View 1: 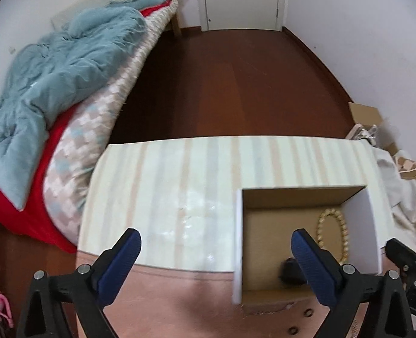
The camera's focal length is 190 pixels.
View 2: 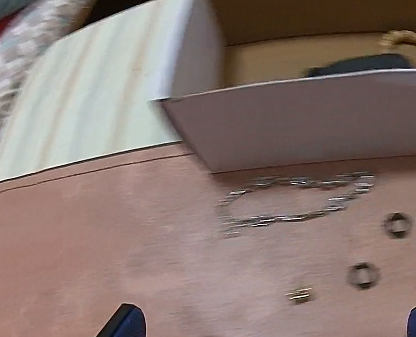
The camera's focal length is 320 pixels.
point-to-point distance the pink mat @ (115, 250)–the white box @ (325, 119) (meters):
0.145
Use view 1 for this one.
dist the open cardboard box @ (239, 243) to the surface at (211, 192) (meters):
0.115
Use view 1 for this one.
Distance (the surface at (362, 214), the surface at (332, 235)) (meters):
0.058
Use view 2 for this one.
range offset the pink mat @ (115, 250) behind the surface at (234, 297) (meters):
0.037
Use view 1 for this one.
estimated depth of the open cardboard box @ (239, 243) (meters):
0.166
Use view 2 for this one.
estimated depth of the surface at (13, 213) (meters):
0.248
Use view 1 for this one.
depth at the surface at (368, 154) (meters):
0.274
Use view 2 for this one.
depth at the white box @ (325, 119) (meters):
0.140
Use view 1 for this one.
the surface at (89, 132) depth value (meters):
0.373
